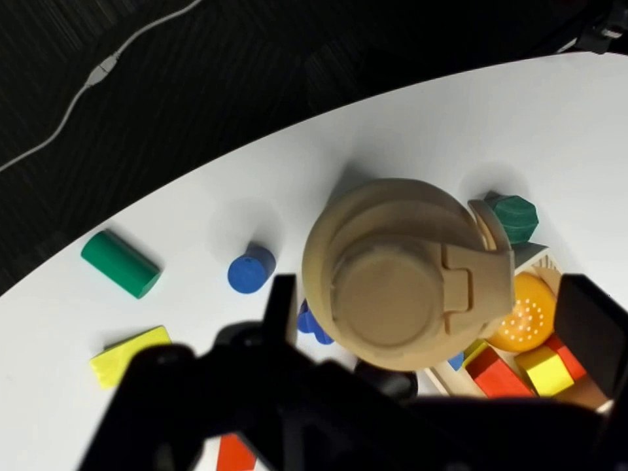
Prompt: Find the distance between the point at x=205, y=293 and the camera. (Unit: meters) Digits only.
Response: 0.436

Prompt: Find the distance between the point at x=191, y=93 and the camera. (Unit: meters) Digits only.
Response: 1.191

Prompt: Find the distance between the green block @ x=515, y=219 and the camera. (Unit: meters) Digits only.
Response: 0.375

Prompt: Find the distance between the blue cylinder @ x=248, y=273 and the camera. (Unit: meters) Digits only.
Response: 0.372

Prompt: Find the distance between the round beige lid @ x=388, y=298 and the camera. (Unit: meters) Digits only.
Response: 0.156

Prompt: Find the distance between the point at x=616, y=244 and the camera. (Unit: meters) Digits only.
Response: 0.415

